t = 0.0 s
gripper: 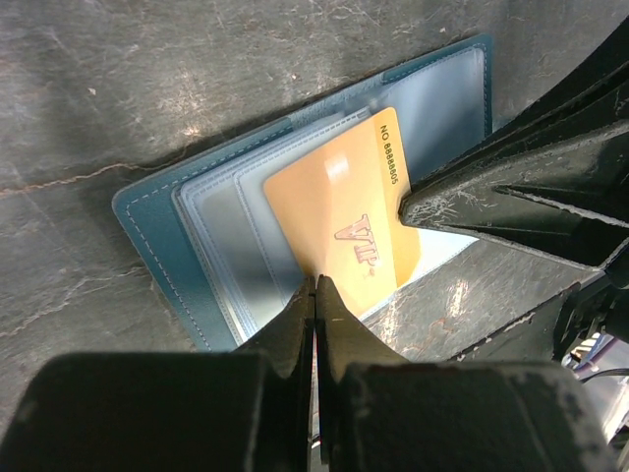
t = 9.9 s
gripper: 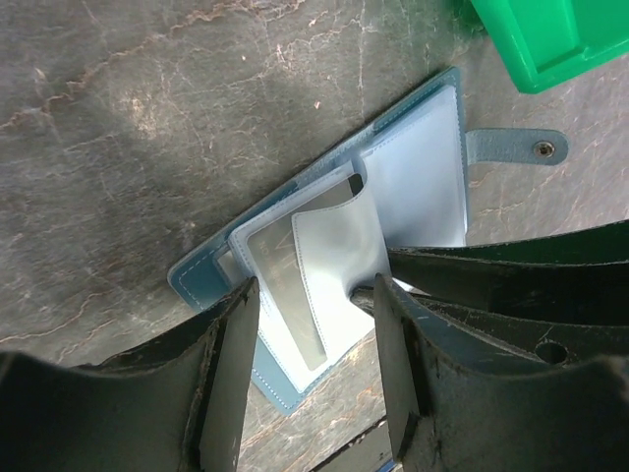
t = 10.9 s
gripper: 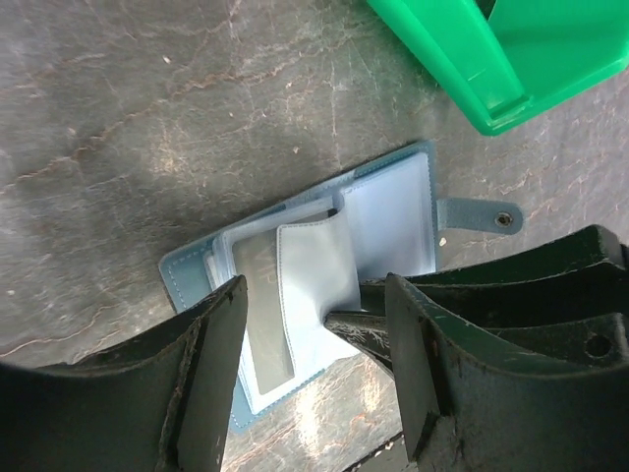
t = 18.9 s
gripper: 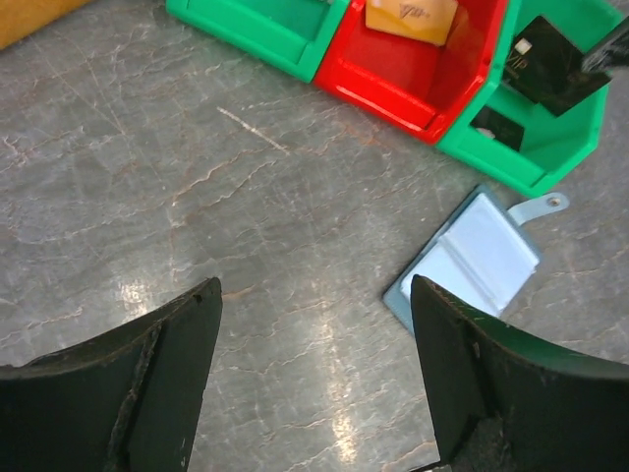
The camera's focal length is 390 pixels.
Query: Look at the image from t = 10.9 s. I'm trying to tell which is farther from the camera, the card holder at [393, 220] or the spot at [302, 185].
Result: The card holder at [393, 220].
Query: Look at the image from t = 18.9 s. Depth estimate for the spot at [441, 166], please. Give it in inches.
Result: 14.7 inches.
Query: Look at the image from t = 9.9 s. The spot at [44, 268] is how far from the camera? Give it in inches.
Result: 4.2 inches.
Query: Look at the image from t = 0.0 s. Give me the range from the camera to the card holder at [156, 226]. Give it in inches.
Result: 4.5 inches.
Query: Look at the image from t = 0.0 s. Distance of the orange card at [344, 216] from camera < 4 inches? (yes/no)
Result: No.
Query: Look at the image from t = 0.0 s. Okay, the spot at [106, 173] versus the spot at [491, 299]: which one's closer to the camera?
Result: The spot at [106, 173].
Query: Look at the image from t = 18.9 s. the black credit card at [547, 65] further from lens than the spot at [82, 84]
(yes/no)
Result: Yes.
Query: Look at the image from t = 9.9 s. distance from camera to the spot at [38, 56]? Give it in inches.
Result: 3.5 inches.
